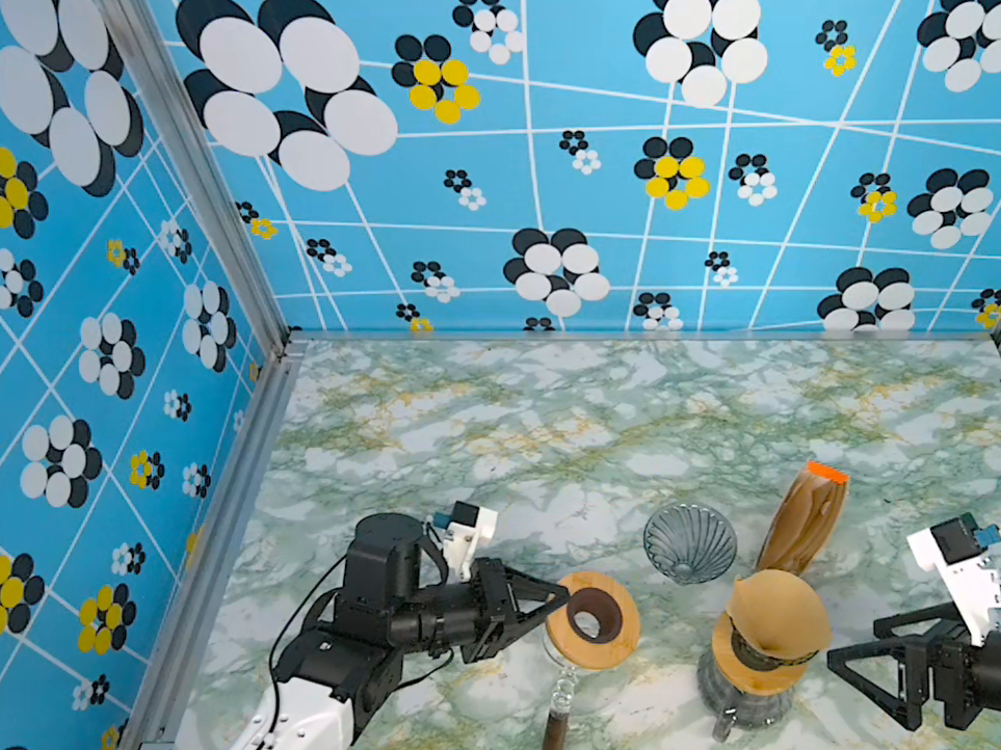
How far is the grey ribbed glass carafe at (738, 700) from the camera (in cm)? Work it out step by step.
Endpoints: (696, 682), (779, 719)
Physical size ≈ 9.4 cm
Apparent size = √((779 - 696)² + (719 - 682)²) = 91 px
Focal length ≈ 770 px
Depth = focal length × physical size / apparent size = 770 × 9.4 / 91 = 79.5 cm
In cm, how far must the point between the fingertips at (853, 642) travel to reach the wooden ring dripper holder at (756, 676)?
16.5
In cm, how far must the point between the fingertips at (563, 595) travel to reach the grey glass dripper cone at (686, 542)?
23.5
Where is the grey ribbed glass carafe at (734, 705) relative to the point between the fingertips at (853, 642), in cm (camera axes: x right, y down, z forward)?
-7.5, 11.0, 14.4
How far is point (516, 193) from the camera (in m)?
1.073
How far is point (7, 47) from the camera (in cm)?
70.6
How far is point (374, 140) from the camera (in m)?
1.010
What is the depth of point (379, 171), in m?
1.043
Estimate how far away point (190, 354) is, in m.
1.035
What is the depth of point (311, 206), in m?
1.084
